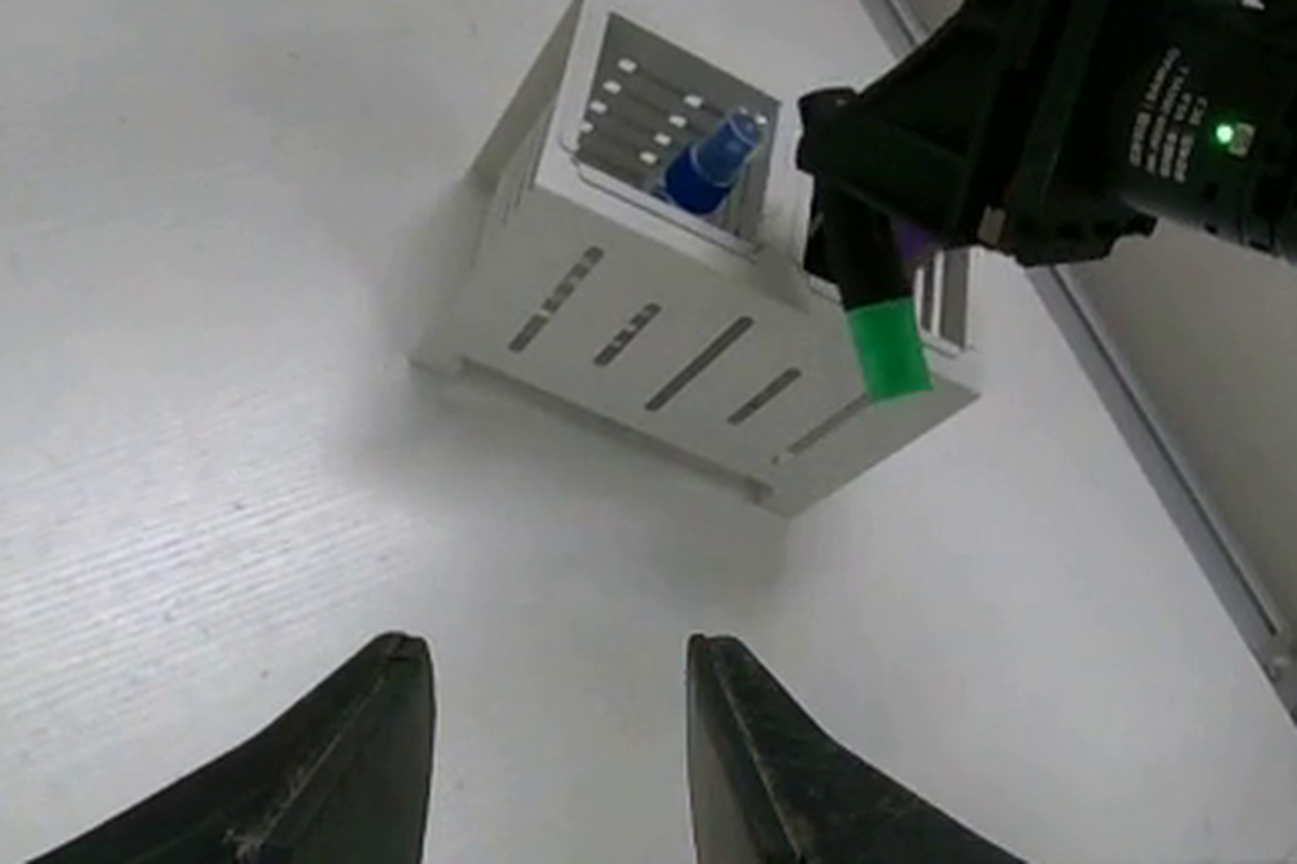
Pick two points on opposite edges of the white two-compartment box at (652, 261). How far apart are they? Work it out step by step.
Physical size ≈ 22.8 cm
Edges: (482, 154), (926, 432)
Apparent size = √((926 − 482)² + (432 − 154)²) = 524 px
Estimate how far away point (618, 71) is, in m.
0.496
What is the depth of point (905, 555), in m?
0.619
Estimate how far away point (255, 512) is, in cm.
48.3
